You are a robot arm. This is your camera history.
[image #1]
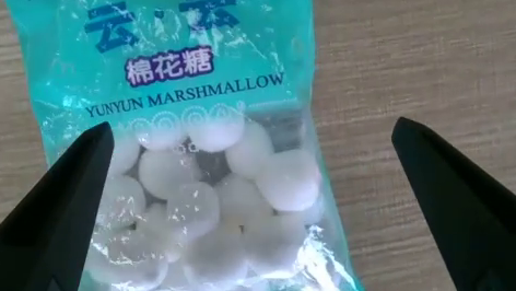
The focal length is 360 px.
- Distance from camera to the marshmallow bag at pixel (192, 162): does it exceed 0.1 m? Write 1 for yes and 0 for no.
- 1
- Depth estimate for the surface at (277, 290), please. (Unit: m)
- 0.157 m
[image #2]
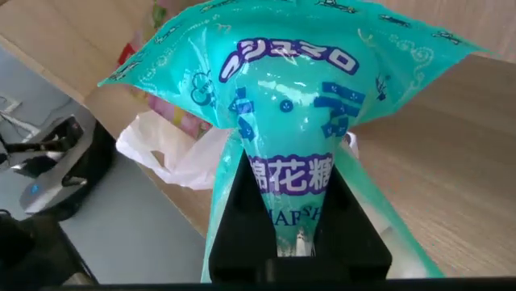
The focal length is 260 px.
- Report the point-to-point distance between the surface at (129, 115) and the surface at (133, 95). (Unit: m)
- 0.077 m
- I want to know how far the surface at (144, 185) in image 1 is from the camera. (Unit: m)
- 0.152 m
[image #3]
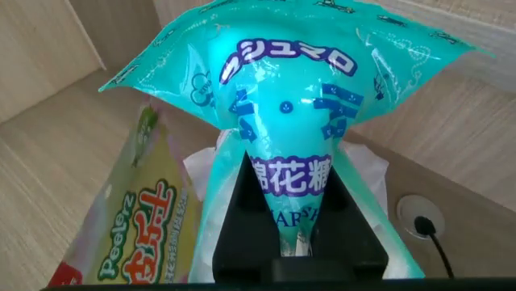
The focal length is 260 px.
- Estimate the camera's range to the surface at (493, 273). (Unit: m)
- 0.320 m
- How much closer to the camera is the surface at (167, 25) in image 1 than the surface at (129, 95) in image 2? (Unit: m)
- 0.578 m
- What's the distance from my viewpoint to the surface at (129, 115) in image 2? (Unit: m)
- 0.673 m
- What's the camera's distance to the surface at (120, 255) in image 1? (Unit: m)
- 0.141 m
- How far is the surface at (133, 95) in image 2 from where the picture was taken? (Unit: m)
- 0.721 m
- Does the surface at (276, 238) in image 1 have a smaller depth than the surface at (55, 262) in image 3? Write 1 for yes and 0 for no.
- 1
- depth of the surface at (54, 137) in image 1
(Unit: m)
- 0.152 m
